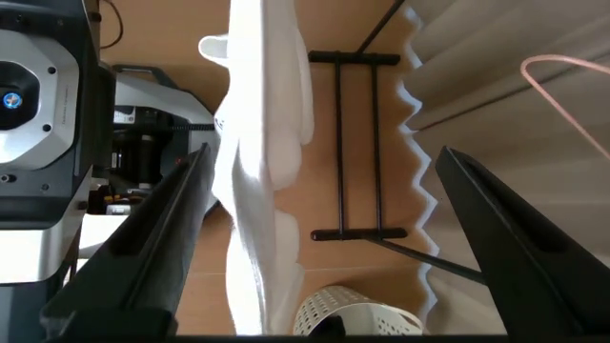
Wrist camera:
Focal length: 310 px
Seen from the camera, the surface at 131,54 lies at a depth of 1.21 meters.
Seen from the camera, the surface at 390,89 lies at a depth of 1.33 meters.
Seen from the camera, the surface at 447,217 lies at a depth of 1.28 meters.
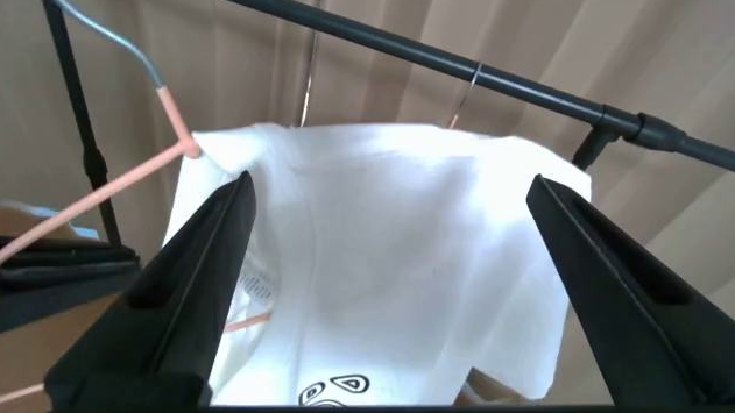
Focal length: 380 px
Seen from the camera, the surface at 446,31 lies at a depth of 0.66 meters.
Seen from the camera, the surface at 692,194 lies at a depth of 0.70 meters.
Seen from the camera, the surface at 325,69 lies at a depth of 0.74 meters.
